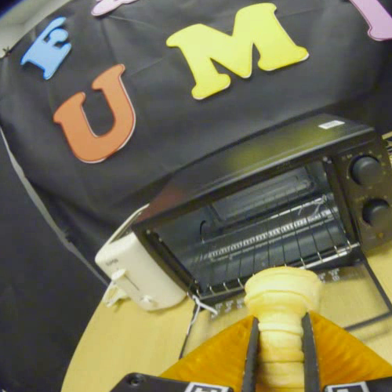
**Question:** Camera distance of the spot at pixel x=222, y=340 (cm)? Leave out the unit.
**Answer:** 10.3

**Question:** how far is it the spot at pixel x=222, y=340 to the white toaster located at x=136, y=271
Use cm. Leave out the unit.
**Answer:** 32.7

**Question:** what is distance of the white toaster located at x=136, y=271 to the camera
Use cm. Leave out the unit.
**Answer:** 40.4

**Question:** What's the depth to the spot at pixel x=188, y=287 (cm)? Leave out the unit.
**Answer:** 34.1

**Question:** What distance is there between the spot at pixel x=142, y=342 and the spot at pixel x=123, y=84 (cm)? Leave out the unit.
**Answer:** 75.5

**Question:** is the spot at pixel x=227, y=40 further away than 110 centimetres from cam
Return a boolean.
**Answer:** false

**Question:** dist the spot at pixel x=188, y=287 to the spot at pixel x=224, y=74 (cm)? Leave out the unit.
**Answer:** 60.0

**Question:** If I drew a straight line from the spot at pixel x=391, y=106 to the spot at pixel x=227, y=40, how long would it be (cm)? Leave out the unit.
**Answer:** 51.0

